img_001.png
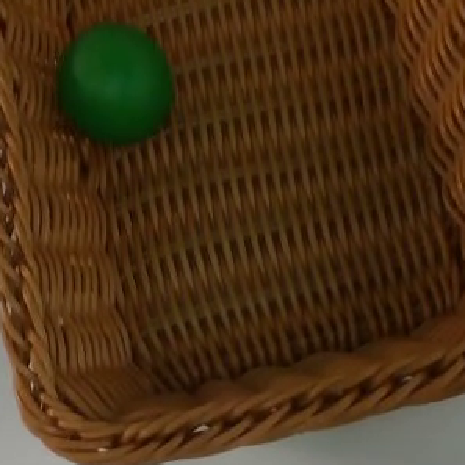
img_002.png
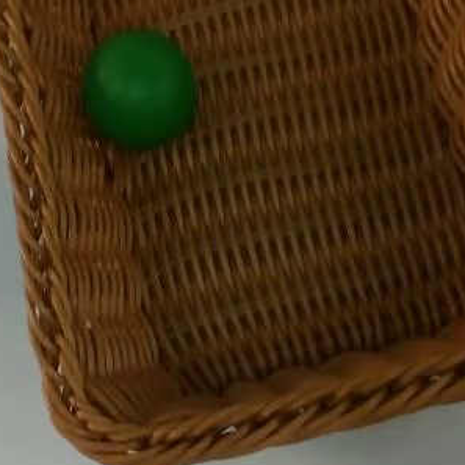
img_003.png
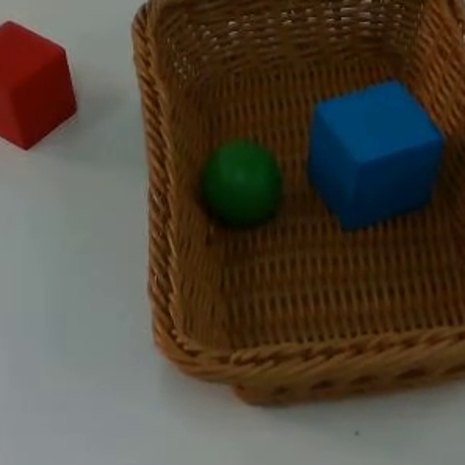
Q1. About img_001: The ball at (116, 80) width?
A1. approximately 43 millimetres

